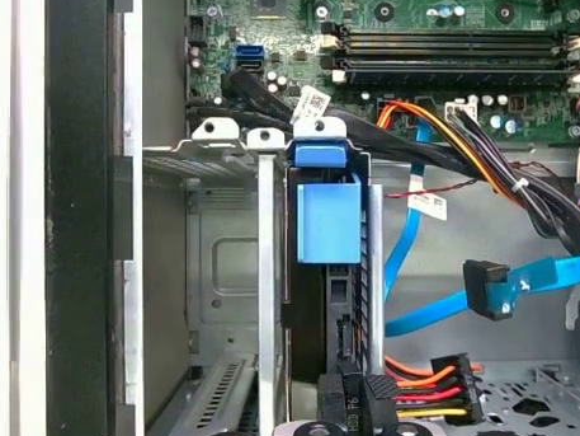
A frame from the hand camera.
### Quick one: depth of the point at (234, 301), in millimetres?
~328 millimetres

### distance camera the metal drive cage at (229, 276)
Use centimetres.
~32.8 centimetres

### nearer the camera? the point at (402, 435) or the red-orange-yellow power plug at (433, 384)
The point at (402, 435)

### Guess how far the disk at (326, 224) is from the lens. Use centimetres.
~16.7 centimetres

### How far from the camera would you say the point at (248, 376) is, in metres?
~0.283 metres

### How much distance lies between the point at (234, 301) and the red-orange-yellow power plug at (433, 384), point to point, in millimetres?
~174 millimetres

